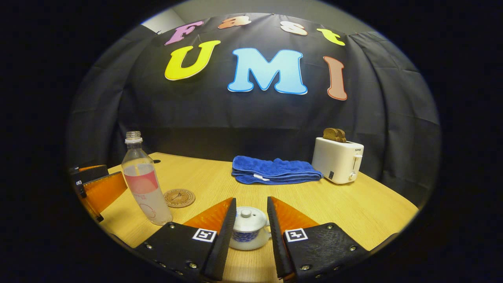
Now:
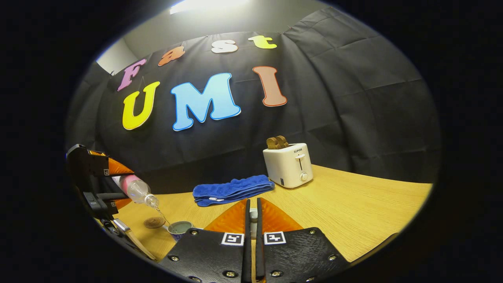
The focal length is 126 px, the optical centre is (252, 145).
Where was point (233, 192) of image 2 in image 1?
[282, 174]
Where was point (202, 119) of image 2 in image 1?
[264, 87]
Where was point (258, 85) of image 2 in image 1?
[325, 74]
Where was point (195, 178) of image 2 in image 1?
[236, 148]
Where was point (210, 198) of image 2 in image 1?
[254, 175]
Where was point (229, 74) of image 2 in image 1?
[300, 54]
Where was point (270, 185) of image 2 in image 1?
[318, 175]
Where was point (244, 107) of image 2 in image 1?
[310, 89]
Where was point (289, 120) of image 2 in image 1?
[343, 116]
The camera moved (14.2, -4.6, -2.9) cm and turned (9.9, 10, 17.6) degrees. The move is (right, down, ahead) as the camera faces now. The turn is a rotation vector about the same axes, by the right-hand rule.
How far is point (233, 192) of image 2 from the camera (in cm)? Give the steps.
In image 1: (282, 174)
Lens distortion: too large to triangulate
Depth by eye ≈ 43.5 cm
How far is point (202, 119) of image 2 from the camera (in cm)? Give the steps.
In image 1: (264, 87)
Lens distortion: too large to triangulate
Depth by eye ≈ 62.0 cm
